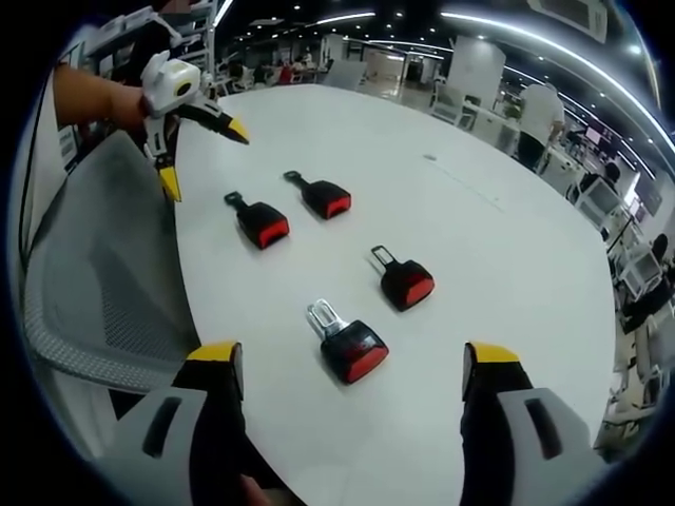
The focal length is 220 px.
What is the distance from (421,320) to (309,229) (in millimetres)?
202

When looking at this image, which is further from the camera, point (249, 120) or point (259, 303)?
point (249, 120)

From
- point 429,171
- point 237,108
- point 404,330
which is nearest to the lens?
point 404,330

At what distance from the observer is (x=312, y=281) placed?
0.871 ft

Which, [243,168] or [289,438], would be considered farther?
[243,168]

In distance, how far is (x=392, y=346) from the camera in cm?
22.0

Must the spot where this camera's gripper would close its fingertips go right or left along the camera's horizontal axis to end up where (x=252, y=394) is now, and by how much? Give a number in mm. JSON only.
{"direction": "left", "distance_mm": 89}

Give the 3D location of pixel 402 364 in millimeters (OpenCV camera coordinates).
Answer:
(61, 115, 206)

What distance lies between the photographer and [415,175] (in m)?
0.511

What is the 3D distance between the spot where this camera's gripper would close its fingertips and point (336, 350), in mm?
69

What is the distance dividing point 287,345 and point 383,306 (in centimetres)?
11.6

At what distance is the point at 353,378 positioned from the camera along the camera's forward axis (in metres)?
0.183

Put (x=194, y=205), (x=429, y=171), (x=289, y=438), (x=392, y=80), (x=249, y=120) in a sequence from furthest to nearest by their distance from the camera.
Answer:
(x=392, y=80), (x=249, y=120), (x=429, y=171), (x=194, y=205), (x=289, y=438)

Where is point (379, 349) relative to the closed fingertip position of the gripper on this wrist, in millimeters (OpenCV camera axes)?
(29, 27, 67)

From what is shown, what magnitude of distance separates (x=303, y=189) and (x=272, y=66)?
15.157 feet

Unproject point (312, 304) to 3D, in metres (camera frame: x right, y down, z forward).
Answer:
(-0.034, 0.057, 0.245)

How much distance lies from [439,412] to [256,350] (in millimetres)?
197

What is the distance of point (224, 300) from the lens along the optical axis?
23.0 cm

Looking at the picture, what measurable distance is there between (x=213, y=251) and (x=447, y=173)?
599mm

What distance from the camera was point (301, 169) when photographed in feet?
1.504

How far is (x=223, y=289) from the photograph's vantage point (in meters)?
0.240

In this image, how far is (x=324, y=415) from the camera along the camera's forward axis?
0.163 metres

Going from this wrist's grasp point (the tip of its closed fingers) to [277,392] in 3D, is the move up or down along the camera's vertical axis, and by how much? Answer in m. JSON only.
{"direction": "down", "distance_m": 0.068}

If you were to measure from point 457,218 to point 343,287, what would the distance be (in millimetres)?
288

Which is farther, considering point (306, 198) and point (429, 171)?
point (429, 171)

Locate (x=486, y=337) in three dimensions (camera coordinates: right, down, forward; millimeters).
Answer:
(185, 109, 231)

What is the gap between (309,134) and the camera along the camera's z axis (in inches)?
24.12
